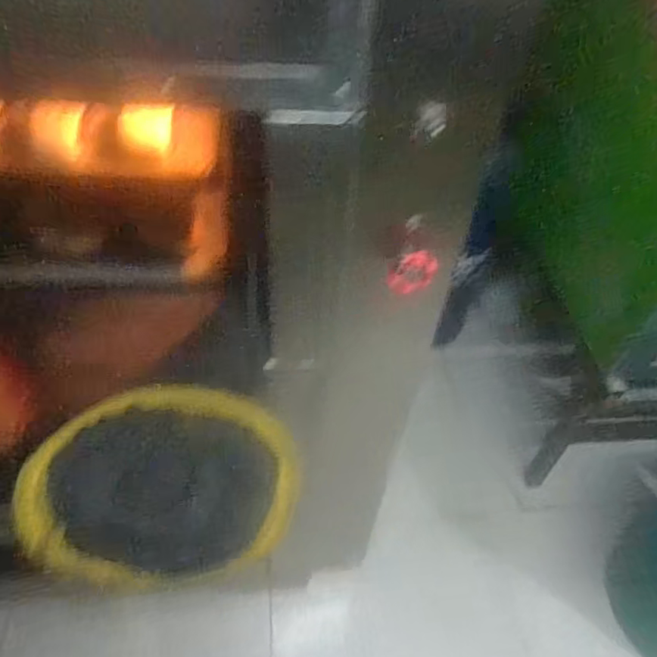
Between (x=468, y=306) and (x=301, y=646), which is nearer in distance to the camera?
(x=301, y=646)

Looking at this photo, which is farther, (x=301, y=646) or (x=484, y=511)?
(x=484, y=511)

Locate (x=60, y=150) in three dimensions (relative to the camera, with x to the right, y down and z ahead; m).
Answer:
(-0.299, -0.199, 0.613)

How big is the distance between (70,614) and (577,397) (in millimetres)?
1345

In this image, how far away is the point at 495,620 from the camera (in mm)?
1291

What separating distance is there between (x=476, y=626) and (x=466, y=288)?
93.5 centimetres

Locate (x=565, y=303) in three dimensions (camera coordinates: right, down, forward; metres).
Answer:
(0.623, -0.065, 1.451)

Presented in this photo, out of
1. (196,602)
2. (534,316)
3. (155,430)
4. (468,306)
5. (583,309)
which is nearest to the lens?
(155,430)

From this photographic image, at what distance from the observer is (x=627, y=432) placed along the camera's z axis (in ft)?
4.41

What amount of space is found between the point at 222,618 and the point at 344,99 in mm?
1187

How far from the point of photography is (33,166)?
624 millimetres

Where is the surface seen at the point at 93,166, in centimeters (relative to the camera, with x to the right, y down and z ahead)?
(-27.0, -18.6, 63.2)

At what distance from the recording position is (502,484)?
1.46m

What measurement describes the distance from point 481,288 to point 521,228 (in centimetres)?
23.7

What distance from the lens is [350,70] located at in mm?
426

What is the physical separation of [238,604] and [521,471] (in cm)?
80.6

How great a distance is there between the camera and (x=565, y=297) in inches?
56.76

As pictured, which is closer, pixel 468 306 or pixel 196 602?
pixel 196 602

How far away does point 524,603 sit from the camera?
1.31m

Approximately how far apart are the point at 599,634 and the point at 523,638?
0.548 feet

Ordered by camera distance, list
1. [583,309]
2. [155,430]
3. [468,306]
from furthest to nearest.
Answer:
[468,306], [583,309], [155,430]

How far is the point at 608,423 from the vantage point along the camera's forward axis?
1369mm

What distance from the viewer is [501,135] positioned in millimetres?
1450
